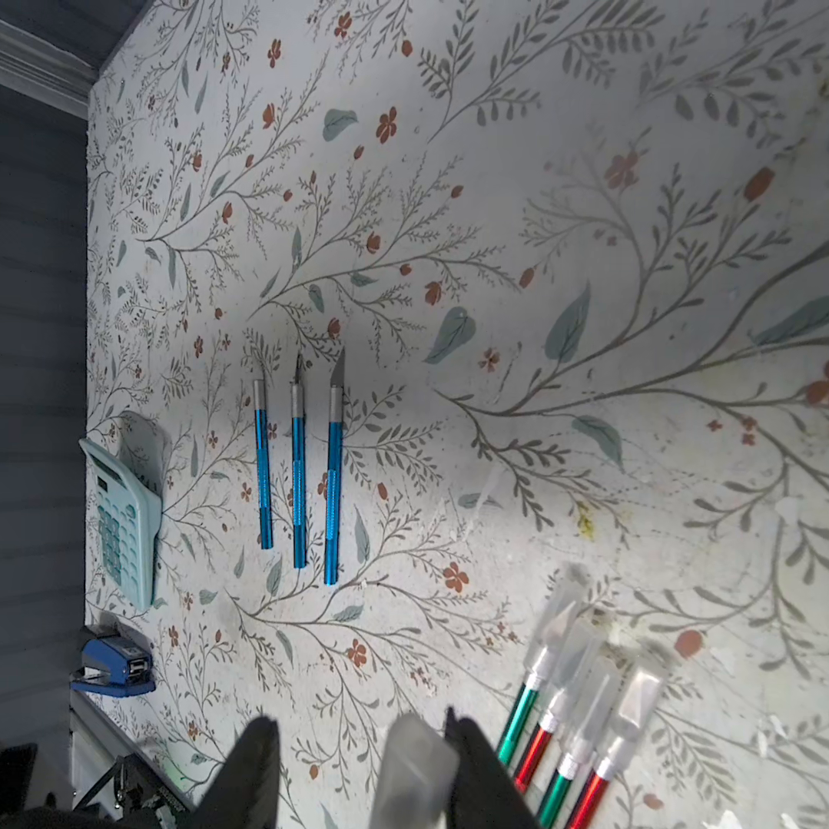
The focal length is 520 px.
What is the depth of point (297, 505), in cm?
34.0
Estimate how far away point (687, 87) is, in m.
0.189
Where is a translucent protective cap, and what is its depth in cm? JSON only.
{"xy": [417, 766], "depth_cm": 8.3}
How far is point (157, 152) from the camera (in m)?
0.506
